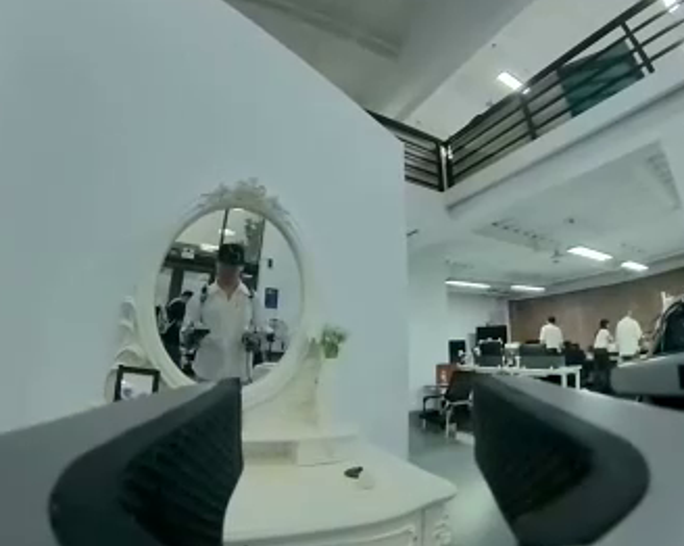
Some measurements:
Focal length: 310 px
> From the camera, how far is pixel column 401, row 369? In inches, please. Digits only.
49.0
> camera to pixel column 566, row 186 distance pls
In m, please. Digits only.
2.758
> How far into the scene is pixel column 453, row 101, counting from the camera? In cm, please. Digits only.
483.1
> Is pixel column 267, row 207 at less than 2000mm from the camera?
yes
